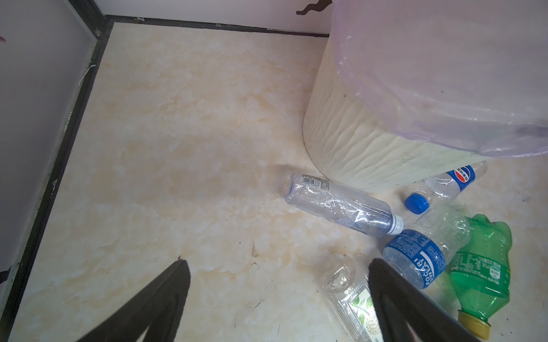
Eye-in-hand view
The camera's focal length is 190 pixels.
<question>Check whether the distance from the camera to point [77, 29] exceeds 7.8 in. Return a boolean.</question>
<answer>True</answer>
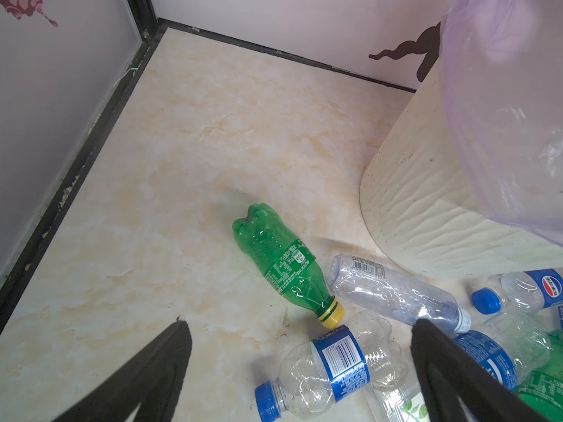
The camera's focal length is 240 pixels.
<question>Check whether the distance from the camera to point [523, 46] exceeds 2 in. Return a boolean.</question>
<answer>True</answer>
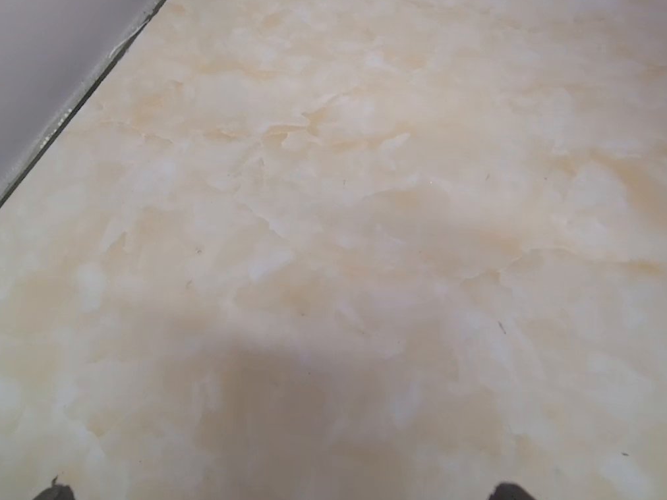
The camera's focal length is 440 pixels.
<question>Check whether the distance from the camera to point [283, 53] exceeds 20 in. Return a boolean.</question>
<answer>False</answer>
